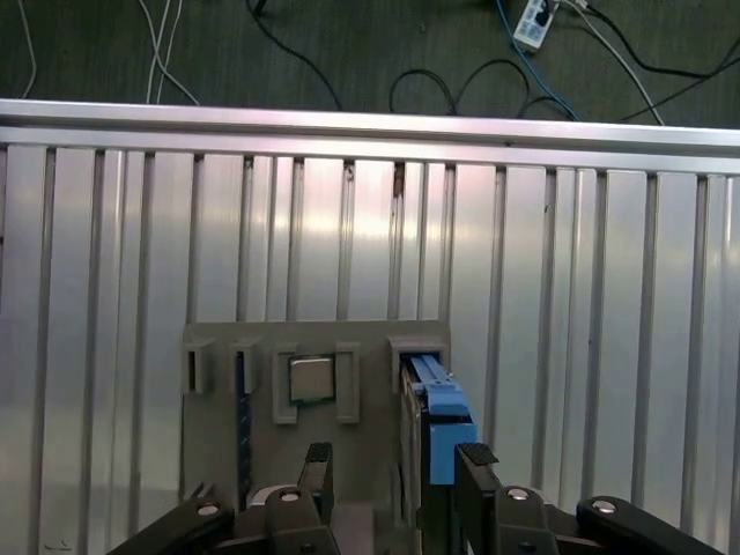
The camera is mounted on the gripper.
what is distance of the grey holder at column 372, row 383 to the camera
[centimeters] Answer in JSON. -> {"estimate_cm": 35.2}
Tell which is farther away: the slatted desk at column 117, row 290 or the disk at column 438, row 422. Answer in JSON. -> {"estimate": "slatted desk"}
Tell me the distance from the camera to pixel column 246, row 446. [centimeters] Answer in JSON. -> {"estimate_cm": 34.5}
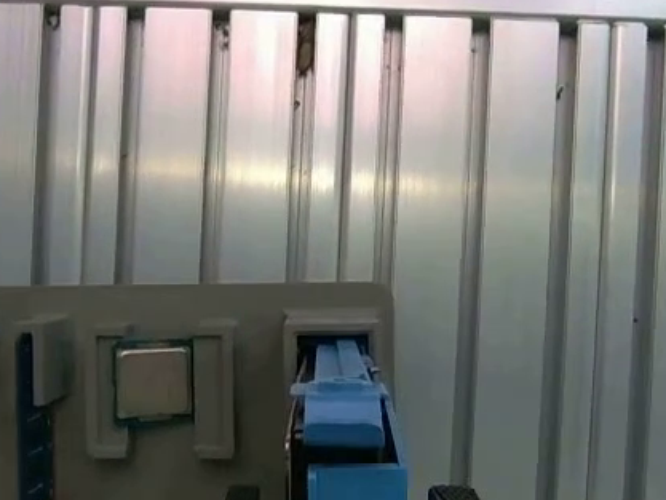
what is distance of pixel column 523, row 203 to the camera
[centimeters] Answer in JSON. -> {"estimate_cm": 29.6}
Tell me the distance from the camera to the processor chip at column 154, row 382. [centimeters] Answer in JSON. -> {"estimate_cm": 27.1}
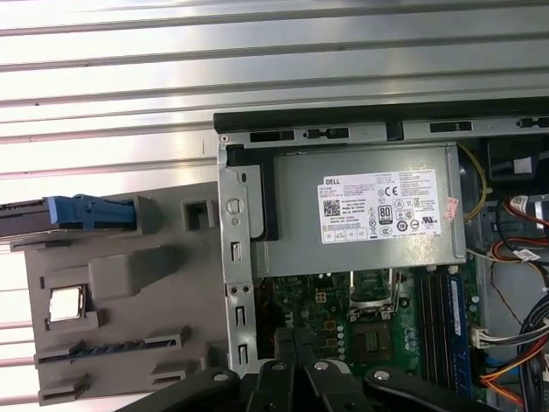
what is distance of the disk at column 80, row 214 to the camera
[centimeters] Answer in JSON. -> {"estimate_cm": 23.0}
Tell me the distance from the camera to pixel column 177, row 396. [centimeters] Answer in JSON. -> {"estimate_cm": 9.6}
